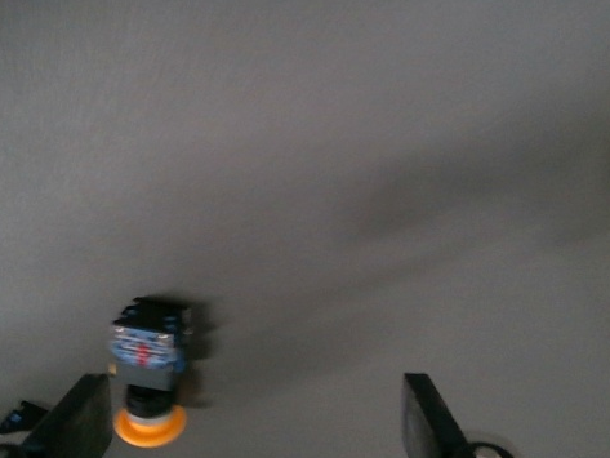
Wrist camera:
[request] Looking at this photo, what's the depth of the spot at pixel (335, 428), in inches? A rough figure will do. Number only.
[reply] 12
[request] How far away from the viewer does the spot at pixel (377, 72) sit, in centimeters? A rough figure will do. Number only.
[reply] 23
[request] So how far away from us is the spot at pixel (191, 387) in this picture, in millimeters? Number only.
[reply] 307
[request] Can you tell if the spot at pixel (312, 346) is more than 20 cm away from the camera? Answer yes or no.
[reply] yes
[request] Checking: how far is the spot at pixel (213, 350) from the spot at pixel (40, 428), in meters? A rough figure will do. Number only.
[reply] 0.18
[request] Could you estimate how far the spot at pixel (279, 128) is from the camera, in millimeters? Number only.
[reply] 241
